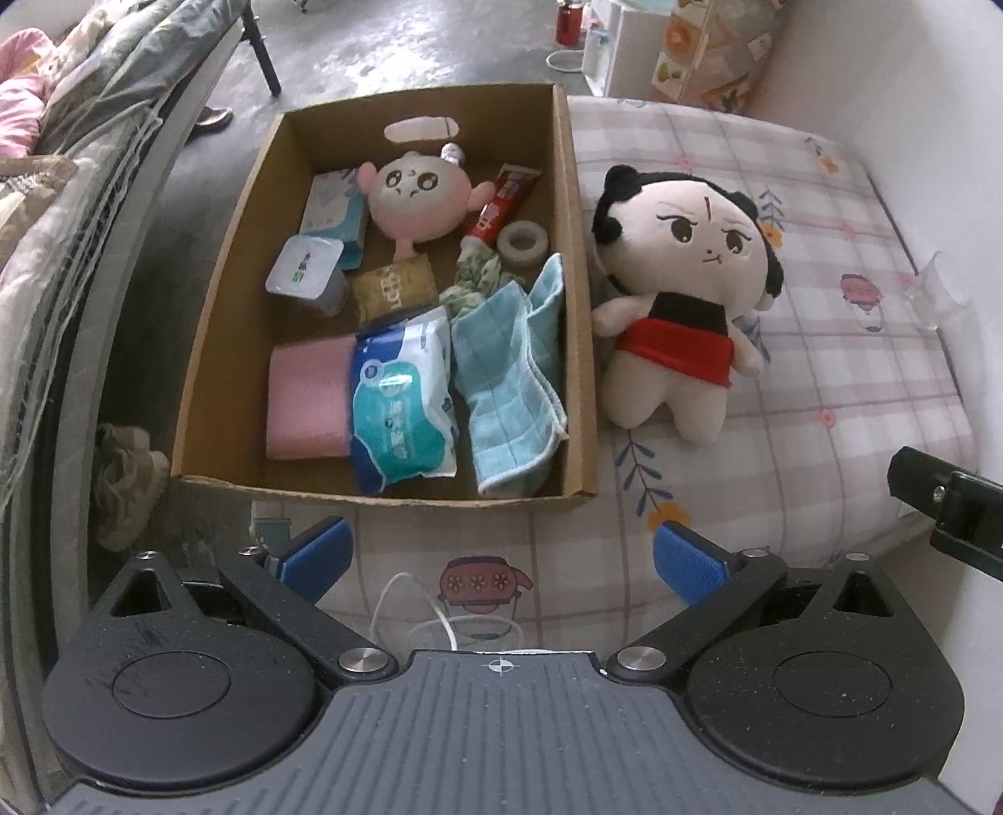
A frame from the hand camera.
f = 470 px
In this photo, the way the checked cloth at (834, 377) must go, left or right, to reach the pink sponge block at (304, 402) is left.
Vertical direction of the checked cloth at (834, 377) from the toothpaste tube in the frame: down
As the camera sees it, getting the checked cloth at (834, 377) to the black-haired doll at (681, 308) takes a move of 194 mm left, 39 mm up and 61 mm back.
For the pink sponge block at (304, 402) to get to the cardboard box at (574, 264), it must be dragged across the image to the right.
